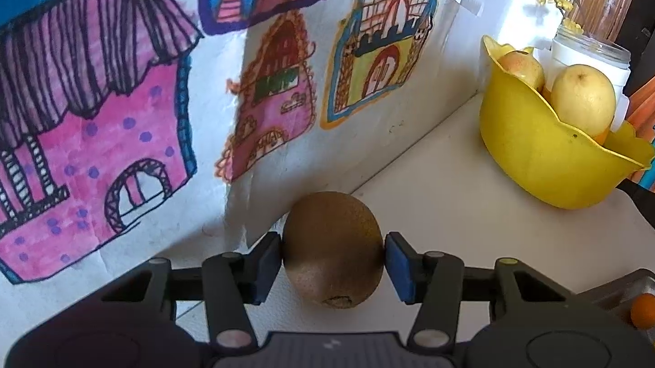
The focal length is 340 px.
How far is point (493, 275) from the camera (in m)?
0.087
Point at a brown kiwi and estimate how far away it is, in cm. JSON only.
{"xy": [332, 249], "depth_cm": 13.1}
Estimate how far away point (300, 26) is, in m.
0.099
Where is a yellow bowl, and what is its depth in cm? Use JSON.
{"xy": [541, 158], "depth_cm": 23.9}
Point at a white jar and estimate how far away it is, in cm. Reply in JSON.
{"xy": [592, 63], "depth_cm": 20.0}
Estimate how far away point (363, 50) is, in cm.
13.6
